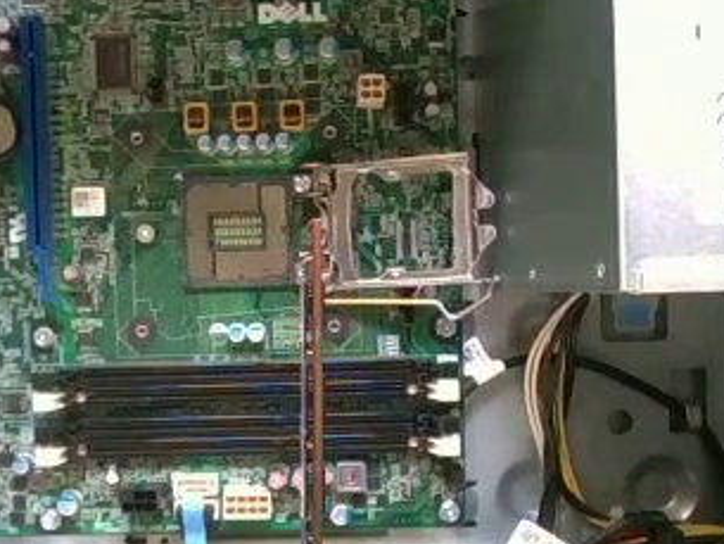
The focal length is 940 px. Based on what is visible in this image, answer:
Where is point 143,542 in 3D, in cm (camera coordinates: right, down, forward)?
(-8.8, 10.9, 36.5)

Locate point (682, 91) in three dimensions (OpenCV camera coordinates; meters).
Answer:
(0.074, -0.042, 0.233)

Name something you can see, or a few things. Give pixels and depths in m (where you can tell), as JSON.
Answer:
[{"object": "ram", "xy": [316, 416]}, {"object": "open processor socket", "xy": [252, 233], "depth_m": 0.362}]

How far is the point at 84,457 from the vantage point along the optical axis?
35.2 cm

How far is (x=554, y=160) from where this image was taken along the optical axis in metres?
0.28

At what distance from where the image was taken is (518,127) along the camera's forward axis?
1.047 ft

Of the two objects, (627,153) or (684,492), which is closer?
(627,153)

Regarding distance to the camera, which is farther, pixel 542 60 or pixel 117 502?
pixel 117 502

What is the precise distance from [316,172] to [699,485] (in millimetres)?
197

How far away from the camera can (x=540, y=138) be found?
294mm

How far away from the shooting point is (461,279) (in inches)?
13.52

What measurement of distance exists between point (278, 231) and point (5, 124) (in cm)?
11.3

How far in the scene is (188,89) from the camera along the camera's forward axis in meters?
0.36

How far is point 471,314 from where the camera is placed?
1.238ft

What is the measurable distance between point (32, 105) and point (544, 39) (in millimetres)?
188

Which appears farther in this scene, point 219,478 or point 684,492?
point 684,492

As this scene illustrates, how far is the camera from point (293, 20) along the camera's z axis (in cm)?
36.6

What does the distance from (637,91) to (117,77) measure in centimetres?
20.6
